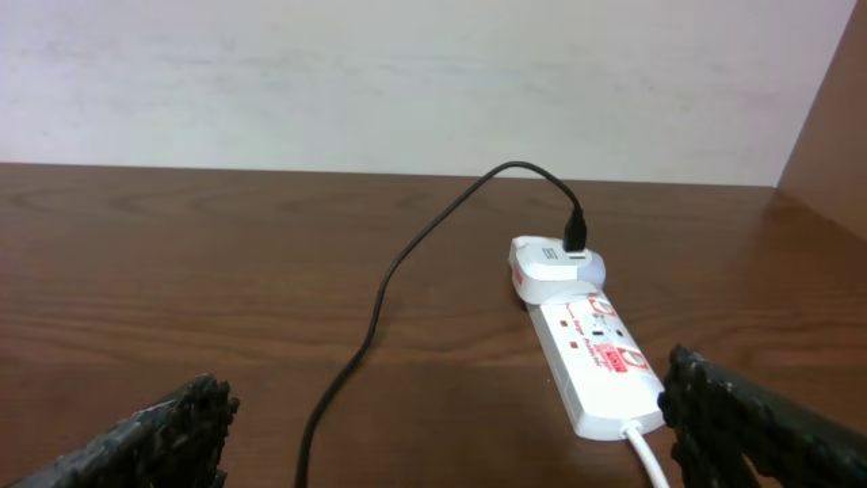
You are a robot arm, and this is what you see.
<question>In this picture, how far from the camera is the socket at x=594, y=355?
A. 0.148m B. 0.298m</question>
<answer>B</answer>
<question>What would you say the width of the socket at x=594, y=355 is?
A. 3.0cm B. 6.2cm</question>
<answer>B</answer>
